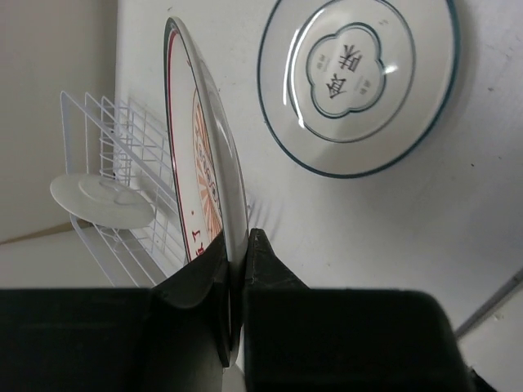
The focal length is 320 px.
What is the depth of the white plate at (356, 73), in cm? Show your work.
True size ≈ 19.5 cm
Edges: (258, 89), (450, 89)
Size in pixels = 450 - 258 = 192 px
Distance = focal length × true size / size in pixels = 320 × 19.5 / 192 = 32.5 cm
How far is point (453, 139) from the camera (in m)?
0.260
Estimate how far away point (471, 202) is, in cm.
26.2
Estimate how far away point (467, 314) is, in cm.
28.6
